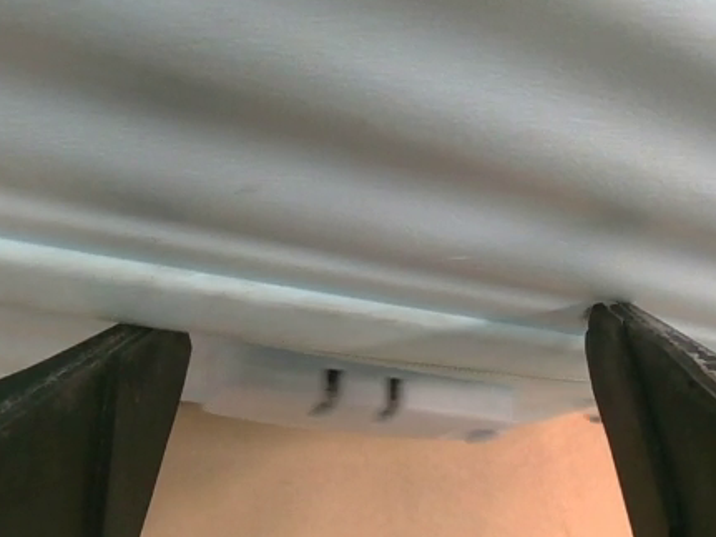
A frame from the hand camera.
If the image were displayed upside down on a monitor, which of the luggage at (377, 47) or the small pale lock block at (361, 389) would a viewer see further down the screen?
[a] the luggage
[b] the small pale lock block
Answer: a
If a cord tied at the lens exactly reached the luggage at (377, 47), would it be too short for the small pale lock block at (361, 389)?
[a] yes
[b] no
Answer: a
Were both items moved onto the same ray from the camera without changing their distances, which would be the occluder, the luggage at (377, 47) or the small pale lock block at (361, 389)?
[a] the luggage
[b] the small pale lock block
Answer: a
